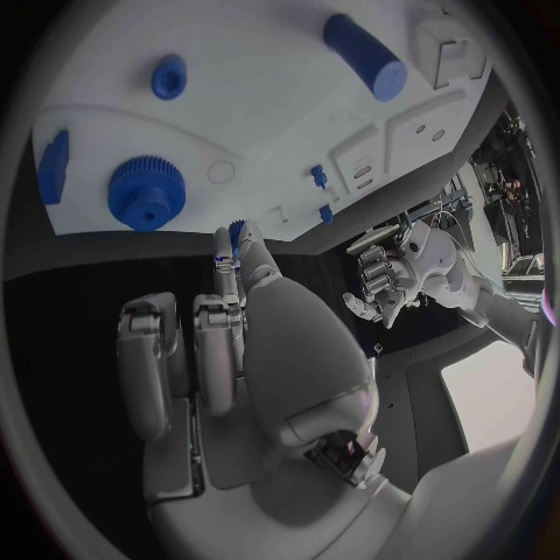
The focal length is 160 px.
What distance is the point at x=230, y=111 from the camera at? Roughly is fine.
6 centimeters

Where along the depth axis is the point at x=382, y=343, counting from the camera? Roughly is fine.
282 centimeters

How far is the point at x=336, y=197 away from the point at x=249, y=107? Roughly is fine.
16 centimeters

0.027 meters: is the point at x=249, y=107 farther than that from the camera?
yes

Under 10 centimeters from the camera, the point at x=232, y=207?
no

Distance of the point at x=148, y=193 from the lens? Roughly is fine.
8 centimeters

